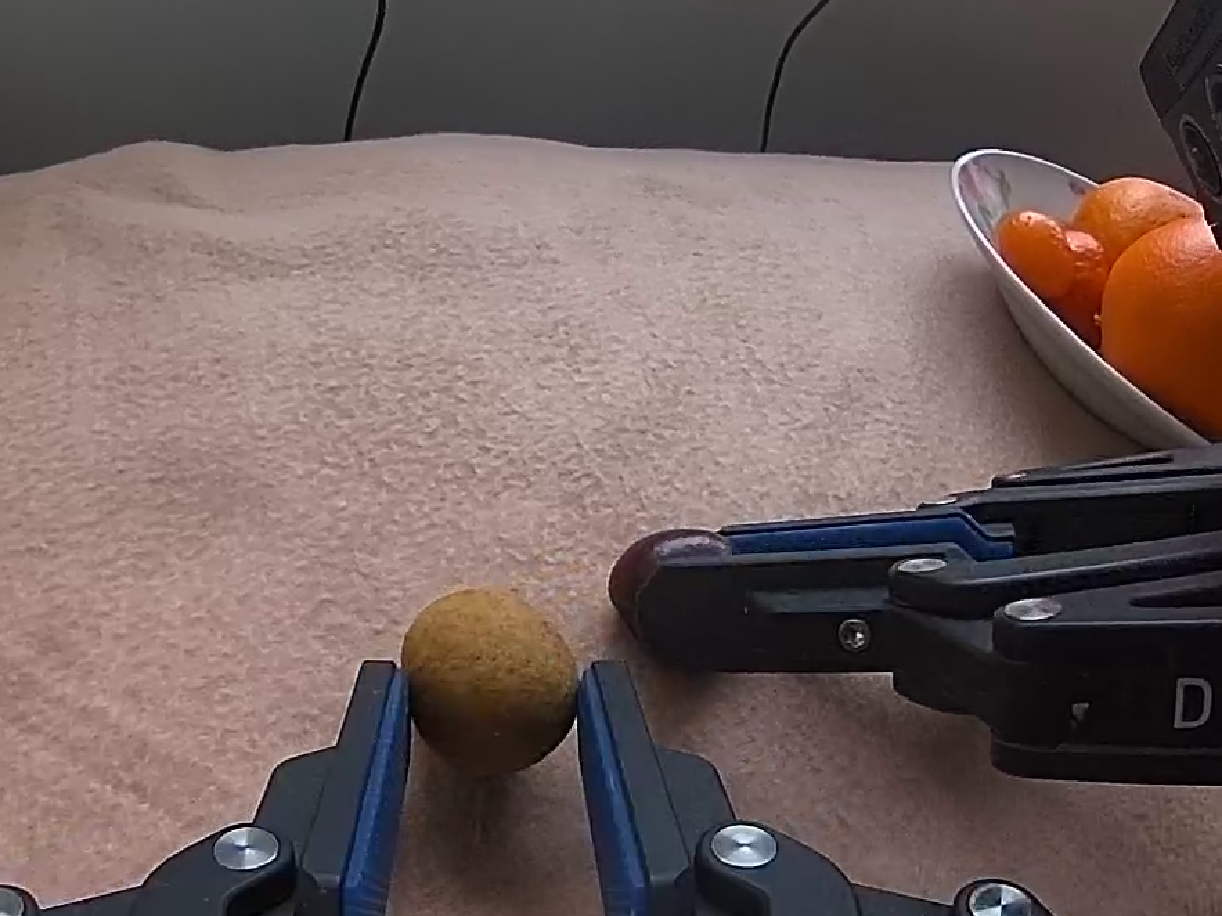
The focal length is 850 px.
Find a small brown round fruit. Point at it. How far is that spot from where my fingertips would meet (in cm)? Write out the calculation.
Where the fingertips would meet: at (493, 689), depth ≈ 13.1 cm
Small brown round fruit: at (491, 669), depth ≈ 12.0 cm
Ahead = object depth - fingertip depth = 12.0 - 13.1 = -1.1 cm
Right of the fingertips ≈ 0.0 cm
Down from the fingertips ≈ -0.6 cm
Straight-line distance = √(ahead² + right² + down²) = √((-1.1)² + 0.0² + (-0.6)²) = 1.3 cm
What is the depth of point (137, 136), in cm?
36.3
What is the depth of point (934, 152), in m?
0.515
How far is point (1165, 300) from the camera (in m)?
0.176
